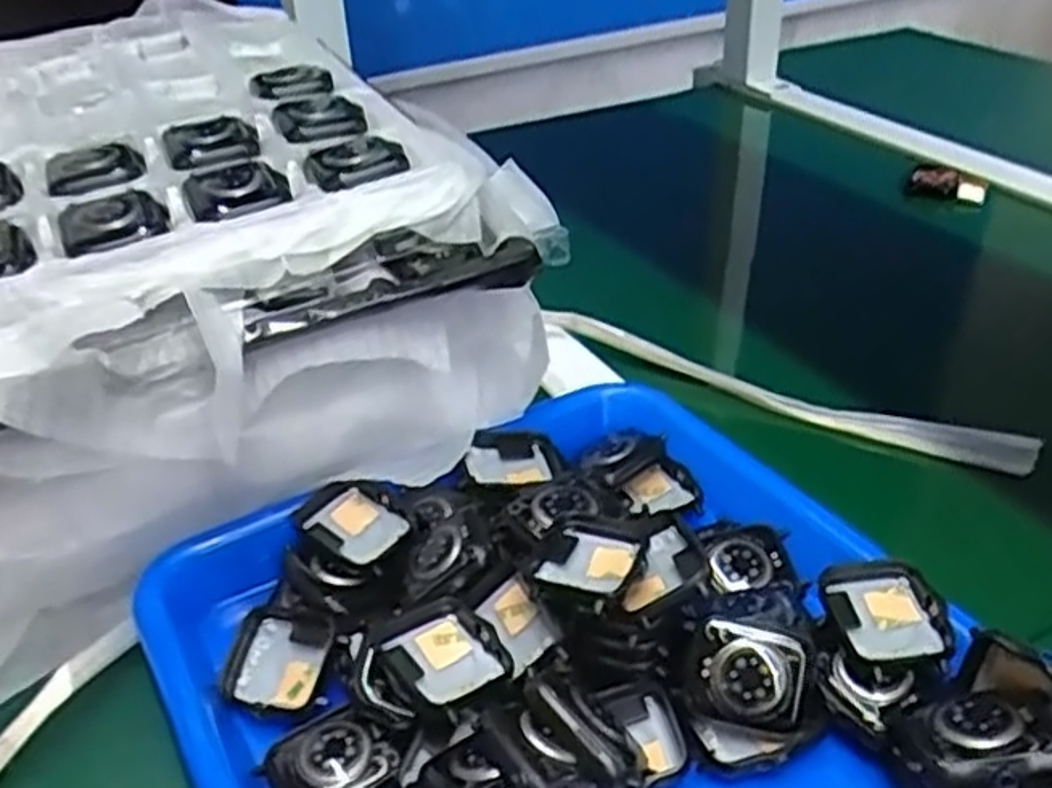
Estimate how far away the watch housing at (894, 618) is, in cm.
33.8
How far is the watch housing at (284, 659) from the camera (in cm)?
35.9
